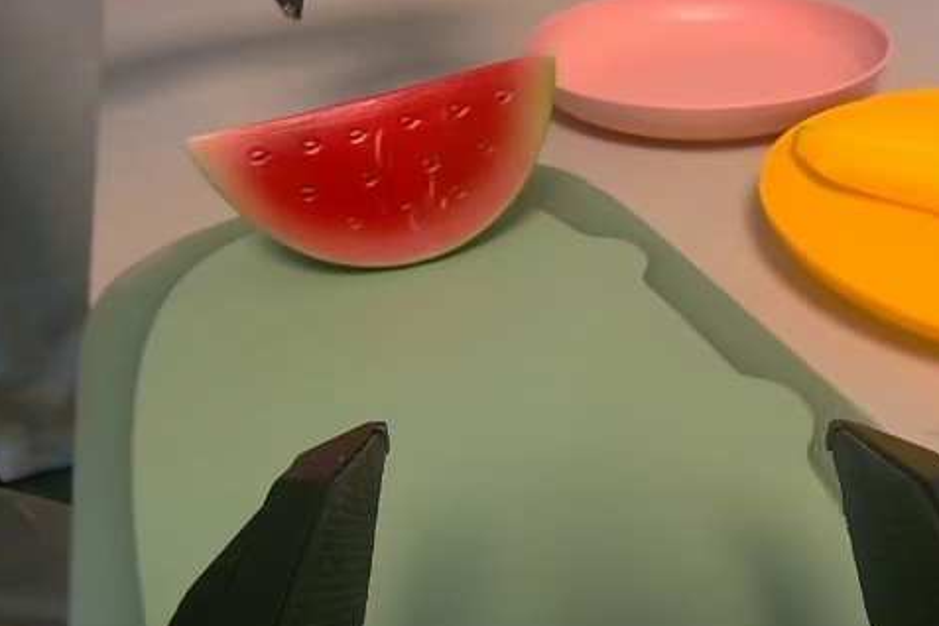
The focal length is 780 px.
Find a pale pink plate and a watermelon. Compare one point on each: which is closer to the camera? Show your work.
Pale pink plate: at (680, 63), depth ≈ 39.5 cm
Watermelon: at (390, 178), depth ≈ 25.5 cm
Compare the depths: 25.5 < 39.5
Answer: watermelon
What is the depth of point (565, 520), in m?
0.192
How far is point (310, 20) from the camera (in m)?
0.506
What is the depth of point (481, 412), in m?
0.221
